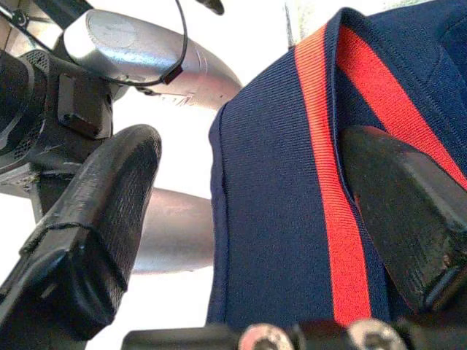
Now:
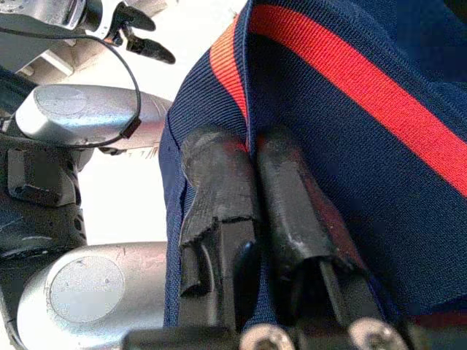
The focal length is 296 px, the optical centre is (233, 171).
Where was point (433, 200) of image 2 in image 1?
out of view
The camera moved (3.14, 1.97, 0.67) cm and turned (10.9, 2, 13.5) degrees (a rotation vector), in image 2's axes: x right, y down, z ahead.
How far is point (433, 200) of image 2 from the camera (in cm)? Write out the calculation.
Same point in image 1: out of view, so can't triangulate
Estimated depth: about 8.8 cm
